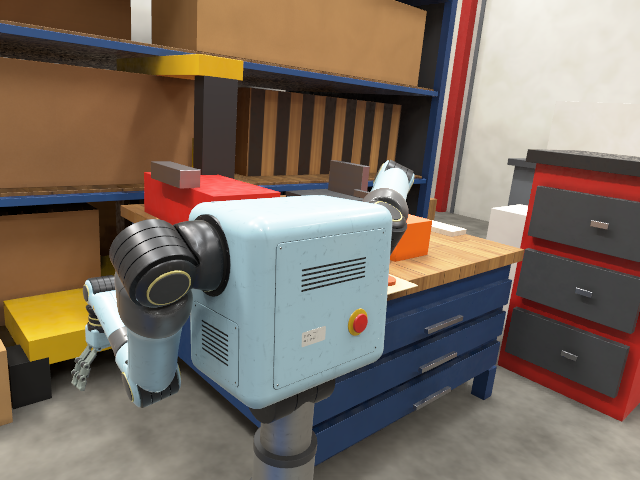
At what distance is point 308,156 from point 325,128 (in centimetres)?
28.0

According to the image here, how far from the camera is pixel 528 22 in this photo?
6.775 m

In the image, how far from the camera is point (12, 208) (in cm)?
264.3

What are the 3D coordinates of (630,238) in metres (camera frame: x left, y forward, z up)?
(-1.504, 2.354, 0.007)

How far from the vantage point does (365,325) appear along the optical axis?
0.834 m

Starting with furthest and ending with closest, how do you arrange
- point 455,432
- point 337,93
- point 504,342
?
1. point 337,93
2. point 504,342
3. point 455,432

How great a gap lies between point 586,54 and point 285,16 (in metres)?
4.809

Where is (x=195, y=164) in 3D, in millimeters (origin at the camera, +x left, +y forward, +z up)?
(667, 2605, 405)

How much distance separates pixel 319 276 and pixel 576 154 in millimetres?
2241

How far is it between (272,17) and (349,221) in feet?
9.458

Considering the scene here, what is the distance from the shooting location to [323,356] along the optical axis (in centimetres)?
79.0

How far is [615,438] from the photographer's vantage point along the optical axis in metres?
2.379

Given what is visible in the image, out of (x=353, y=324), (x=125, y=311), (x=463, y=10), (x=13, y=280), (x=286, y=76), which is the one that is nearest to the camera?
(x=125, y=311)

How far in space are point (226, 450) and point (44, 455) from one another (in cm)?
71.9

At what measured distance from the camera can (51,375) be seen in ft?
8.219

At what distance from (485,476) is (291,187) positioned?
223.3 centimetres

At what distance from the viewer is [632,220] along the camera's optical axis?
7.676ft

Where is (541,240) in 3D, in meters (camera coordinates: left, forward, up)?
(-1.242, 2.725, -0.003)

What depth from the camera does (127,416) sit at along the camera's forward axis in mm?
2235

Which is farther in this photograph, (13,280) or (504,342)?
(504,342)

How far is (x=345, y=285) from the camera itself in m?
0.795

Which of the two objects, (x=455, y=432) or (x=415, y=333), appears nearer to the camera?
(x=415, y=333)

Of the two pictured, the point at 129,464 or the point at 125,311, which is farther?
the point at 129,464
